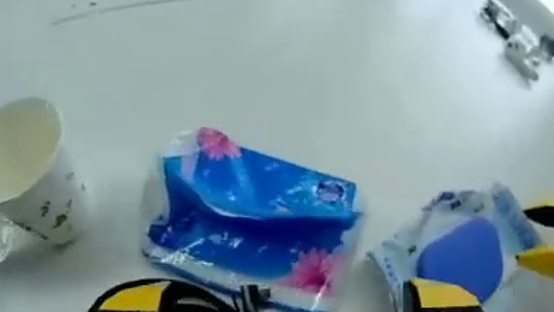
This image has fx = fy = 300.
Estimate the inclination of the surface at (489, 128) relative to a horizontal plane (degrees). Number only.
0

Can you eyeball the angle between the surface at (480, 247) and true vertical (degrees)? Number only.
88

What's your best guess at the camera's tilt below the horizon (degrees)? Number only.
54

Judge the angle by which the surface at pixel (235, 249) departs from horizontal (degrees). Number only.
15

